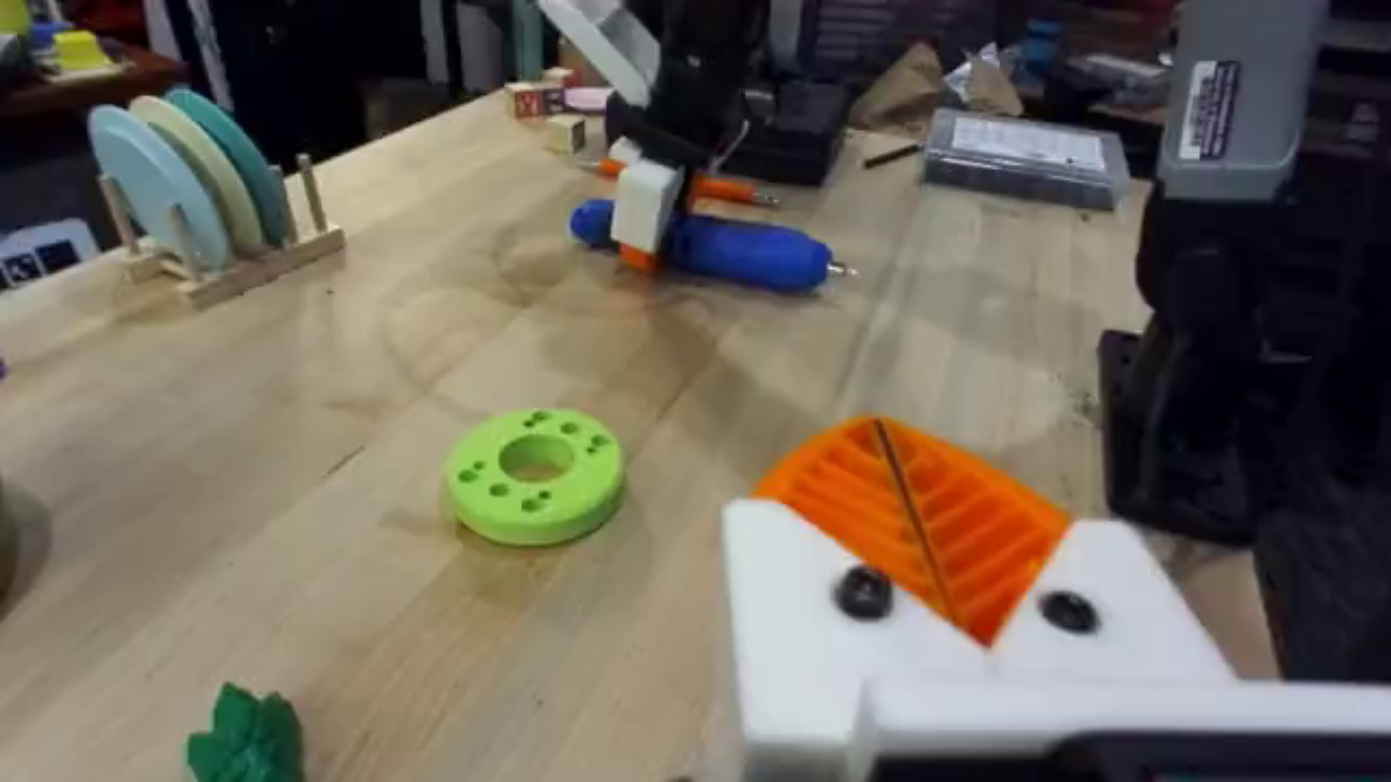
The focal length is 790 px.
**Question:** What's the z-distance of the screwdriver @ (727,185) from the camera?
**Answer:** 749mm

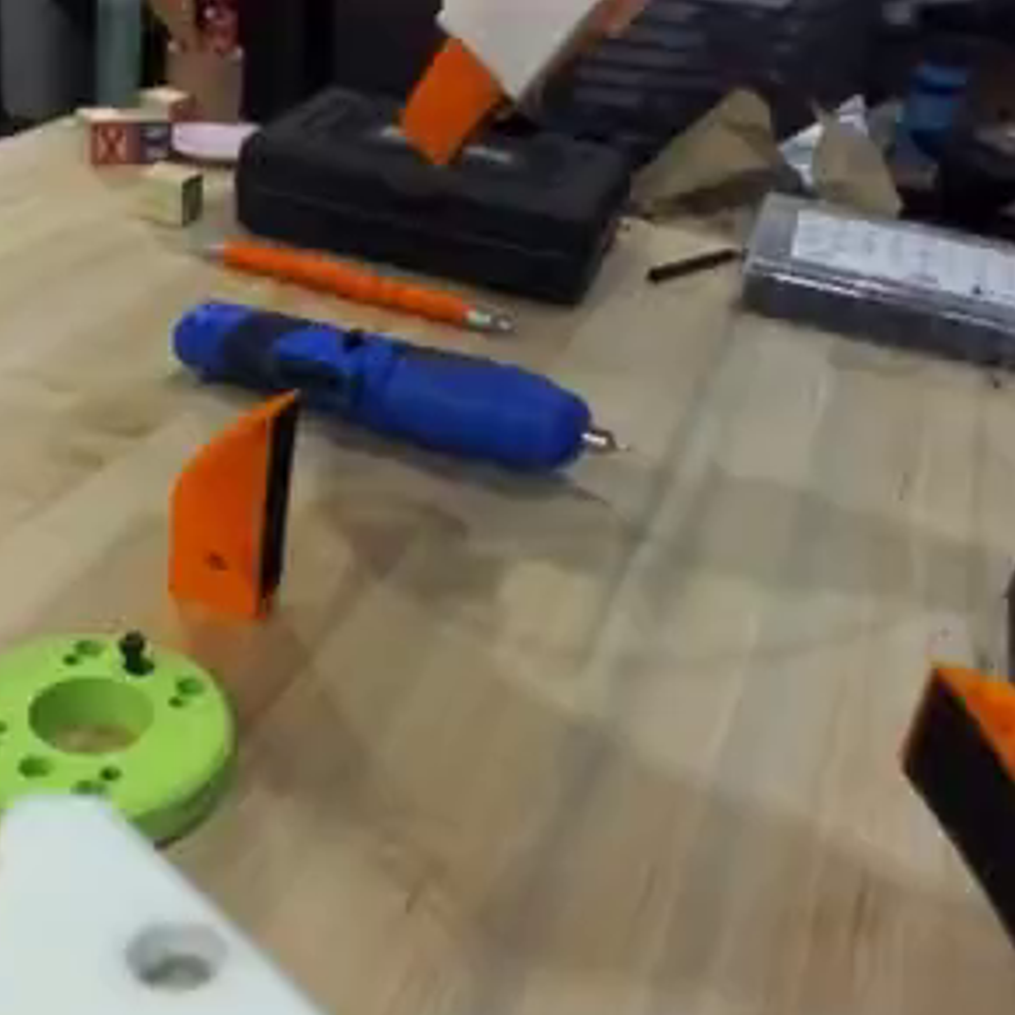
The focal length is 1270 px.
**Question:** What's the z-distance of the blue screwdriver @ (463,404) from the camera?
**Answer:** 582mm

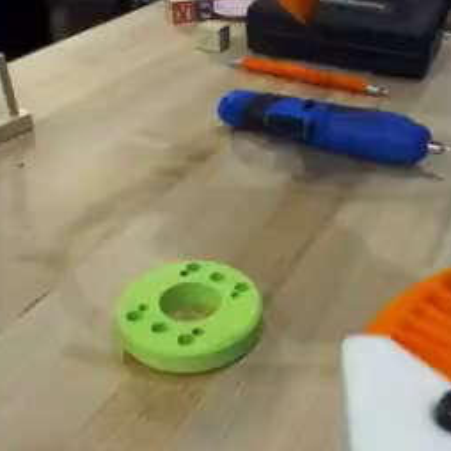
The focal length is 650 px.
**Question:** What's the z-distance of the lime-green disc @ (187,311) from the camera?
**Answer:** 415mm

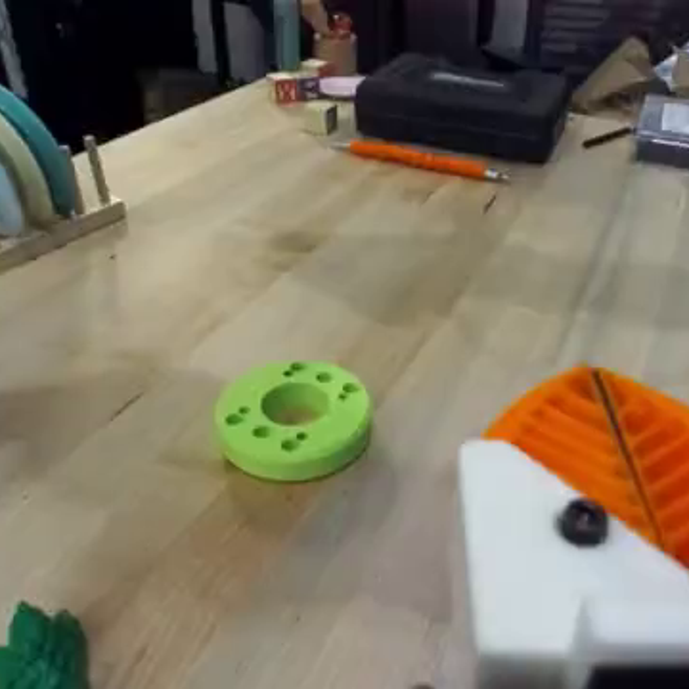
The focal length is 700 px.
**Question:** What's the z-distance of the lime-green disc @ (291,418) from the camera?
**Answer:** 412mm

